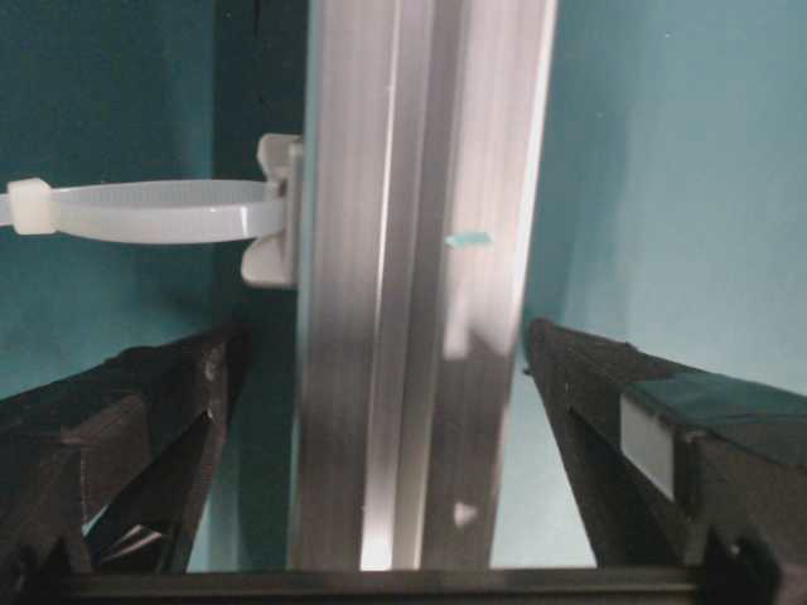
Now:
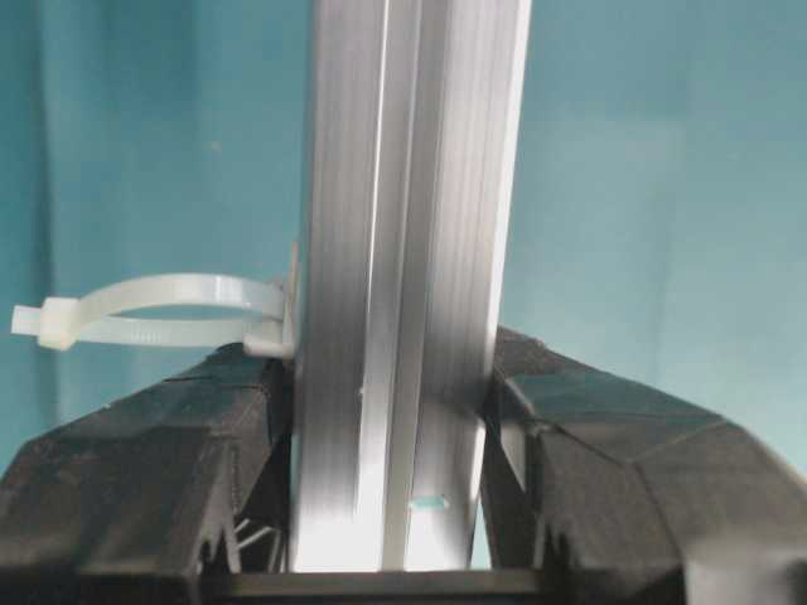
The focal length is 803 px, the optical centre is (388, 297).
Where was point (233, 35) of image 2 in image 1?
out of view
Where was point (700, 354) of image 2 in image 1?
out of view
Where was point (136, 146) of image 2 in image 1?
out of view
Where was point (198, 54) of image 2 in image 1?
out of view
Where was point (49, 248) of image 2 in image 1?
out of view
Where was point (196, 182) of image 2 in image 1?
out of view
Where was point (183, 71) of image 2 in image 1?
out of view
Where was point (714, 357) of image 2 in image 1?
out of view
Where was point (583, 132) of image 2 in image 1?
out of view
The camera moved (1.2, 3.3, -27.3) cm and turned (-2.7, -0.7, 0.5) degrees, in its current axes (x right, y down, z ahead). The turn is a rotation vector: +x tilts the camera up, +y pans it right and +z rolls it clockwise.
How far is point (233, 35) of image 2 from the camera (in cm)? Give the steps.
Same point in image 1: out of view, so can't triangulate
Depth by eye ≈ 40.3 cm
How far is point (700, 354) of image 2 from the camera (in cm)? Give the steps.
Same point in image 1: out of view, so can't triangulate
Depth by eye ≈ 46.2 cm
